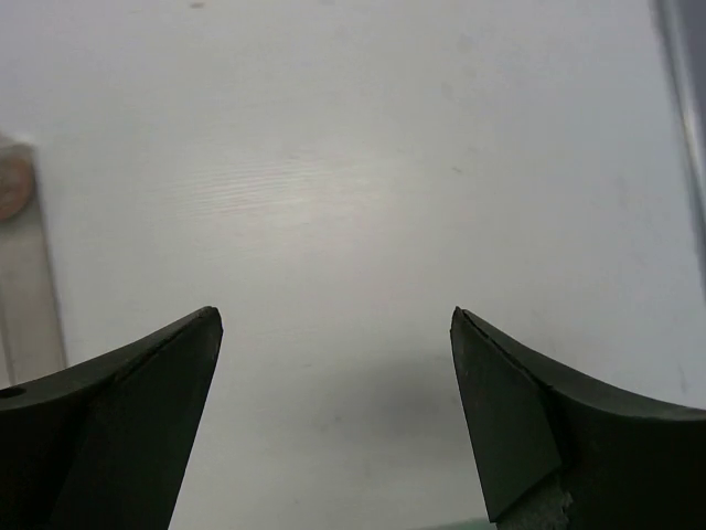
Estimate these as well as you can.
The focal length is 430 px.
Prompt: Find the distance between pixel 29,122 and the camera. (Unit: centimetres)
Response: 37.6

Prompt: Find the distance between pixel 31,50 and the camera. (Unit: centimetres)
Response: 37.6

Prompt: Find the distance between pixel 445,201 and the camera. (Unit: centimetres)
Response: 37.2

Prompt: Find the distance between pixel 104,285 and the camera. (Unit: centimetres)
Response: 37.5

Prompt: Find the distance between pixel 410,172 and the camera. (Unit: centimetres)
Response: 37.2

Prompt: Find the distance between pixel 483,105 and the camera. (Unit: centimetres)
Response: 37.2

